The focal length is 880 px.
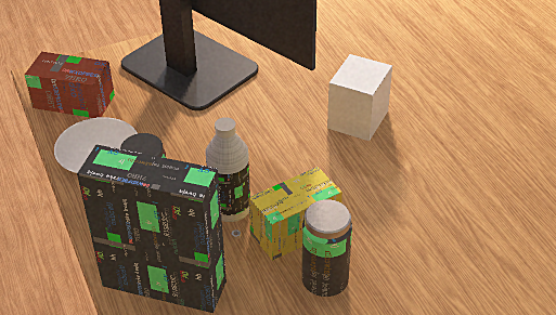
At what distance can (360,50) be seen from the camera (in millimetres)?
1657

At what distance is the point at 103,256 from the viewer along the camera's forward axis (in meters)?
1.198

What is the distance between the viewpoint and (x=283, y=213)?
48.93 inches

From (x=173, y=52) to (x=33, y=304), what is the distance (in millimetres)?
987

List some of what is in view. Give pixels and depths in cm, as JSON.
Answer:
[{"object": "box", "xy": [69, 84], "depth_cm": 148.0}]

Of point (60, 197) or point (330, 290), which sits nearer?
point (330, 290)

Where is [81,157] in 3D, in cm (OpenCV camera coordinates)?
(-32.3, 0.0, 144.2)

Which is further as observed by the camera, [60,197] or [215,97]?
[215,97]

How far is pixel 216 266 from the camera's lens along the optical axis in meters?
1.183

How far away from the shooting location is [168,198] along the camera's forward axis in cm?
107.7

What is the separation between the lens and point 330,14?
5.725 ft

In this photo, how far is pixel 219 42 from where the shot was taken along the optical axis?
1.680 meters

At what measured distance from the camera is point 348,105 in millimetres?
1440

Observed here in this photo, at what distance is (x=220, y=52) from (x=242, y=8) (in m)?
0.235

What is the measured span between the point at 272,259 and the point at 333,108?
30.7cm

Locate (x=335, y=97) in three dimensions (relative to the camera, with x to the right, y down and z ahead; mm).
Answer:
(93, -97, 1442)

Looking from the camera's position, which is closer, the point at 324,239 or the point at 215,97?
the point at 324,239

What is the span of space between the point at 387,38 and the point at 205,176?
0.710 metres
